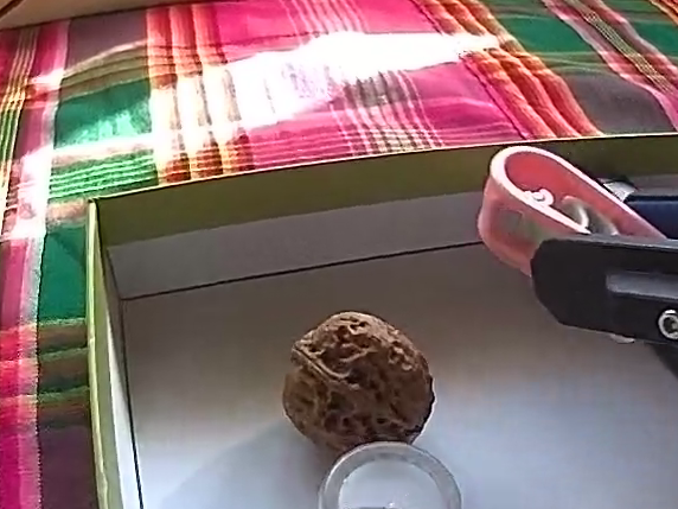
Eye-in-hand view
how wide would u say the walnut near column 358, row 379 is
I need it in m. 0.030 meters
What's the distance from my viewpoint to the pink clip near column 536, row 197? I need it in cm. 15.0 centimeters
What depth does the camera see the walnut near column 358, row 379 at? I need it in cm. 14.5 centimeters
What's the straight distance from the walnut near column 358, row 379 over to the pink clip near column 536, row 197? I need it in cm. 5.4 centimeters
